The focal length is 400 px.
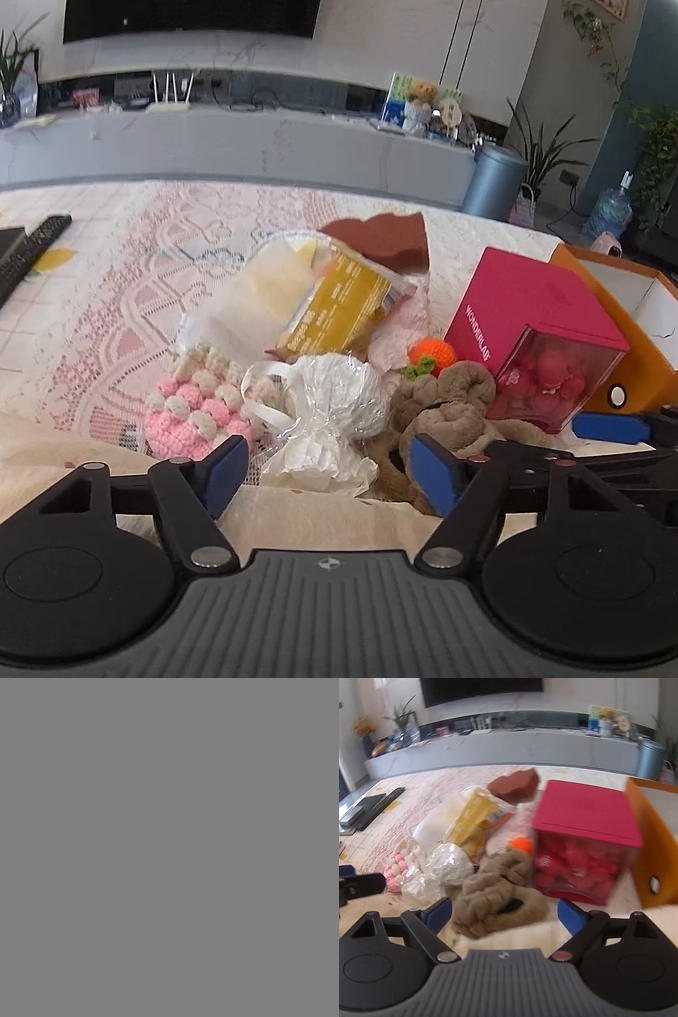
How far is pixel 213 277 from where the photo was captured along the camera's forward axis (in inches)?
15.73

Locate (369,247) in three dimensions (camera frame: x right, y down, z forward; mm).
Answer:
(29, -89, 380)

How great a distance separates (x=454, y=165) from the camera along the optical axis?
1.736 meters

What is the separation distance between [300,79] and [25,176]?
4.747 ft

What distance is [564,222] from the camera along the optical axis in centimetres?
225.3

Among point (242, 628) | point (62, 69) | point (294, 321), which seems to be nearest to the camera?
point (242, 628)

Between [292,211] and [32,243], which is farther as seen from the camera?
[292,211]

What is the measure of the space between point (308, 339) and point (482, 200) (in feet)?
5.547

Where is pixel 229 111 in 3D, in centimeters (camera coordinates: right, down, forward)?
(-46.2, -98.7, 145.4)

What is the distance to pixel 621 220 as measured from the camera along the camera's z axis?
6.605 ft

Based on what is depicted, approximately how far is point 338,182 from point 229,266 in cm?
147.5

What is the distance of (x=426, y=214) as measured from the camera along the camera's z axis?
65.0cm

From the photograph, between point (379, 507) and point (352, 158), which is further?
point (352, 158)

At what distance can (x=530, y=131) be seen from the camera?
1841 millimetres

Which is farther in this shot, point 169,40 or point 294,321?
point 169,40

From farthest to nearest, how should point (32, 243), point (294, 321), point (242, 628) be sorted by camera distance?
point (32, 243), point (294, 321), point (242, 628)

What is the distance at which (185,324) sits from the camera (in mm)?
311

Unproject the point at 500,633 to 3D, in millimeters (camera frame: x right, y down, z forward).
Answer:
(24, 43, 42)

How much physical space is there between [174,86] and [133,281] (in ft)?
5.438

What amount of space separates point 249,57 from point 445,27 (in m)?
0.961

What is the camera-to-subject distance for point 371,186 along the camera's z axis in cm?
177.4

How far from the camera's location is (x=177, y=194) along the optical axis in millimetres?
531

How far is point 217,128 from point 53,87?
1.026 metres
